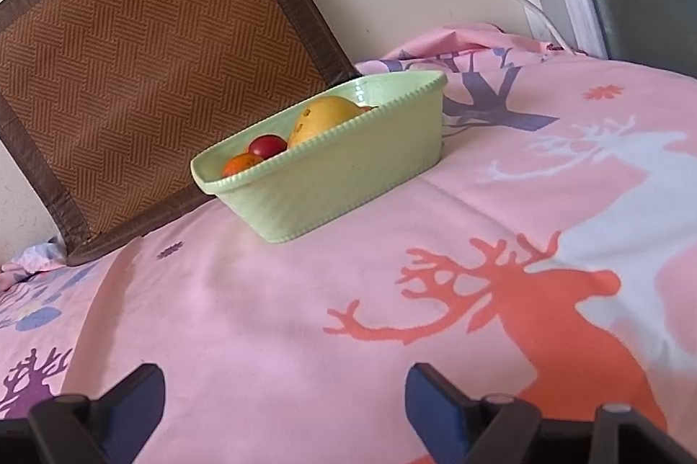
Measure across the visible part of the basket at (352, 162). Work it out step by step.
True span ≈ 15.0 cm
Opposite edges: (227, 205), (441, 98)
Apparent span = √((441 - 227)² + (205 - 98)²) = 239 px
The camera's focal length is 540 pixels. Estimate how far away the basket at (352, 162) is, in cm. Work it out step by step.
Depth = focal length · true span / apparent span = 540 · 15.0 / 239 = 33.9 cm
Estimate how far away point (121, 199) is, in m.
0.613
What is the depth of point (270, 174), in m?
0.304
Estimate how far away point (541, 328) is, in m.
0.175
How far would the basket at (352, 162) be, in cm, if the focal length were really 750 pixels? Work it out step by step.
Depth = focal length · true span / apparent span = 750 · 15.0 / 239 = 47.1 cm
